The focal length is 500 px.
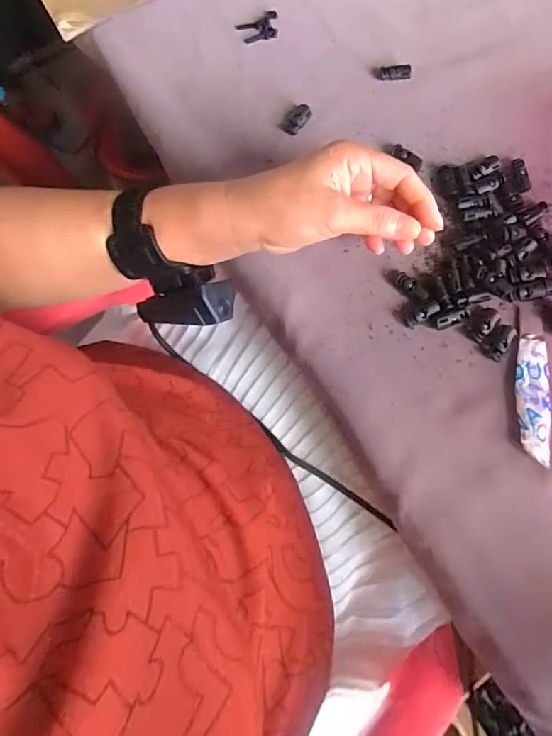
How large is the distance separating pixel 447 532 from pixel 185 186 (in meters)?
0.283

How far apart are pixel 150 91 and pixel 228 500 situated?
0.355 metres

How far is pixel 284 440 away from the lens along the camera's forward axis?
43.1cm

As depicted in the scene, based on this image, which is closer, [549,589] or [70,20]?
[549,589]

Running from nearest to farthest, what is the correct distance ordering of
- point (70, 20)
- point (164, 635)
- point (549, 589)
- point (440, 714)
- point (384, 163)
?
point (164, 635) < point (384, 163) < point (549, 589) < point (440, 714) < point (70, 20)

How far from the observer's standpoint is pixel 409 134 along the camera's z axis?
38.2 cm

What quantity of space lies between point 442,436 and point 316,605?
0.436ft

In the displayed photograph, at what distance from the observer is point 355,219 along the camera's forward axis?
300 millimetres

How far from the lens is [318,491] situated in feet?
1.385

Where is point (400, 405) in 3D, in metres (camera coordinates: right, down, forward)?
(0.091, 0.024, 0.362)

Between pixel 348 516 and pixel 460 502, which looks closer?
pixel 460 502

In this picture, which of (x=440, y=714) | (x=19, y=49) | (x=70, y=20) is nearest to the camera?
(x=440, y=714)

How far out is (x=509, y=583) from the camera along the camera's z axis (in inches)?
13.34

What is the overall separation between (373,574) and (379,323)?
0.193 meters

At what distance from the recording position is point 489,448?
34.7 cm

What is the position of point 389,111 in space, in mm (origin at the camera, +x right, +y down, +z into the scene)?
(97, -221, 390)

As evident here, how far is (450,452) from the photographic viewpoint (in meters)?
0.351

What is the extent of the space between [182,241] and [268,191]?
2.63 inches

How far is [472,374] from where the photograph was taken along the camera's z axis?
356mm

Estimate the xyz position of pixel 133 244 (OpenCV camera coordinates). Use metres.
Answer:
(-0.090, -0.085, 0.343)

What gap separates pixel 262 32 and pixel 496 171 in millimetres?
251

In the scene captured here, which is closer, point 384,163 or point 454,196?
point 384,163

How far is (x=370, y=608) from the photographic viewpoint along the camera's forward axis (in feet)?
1.363
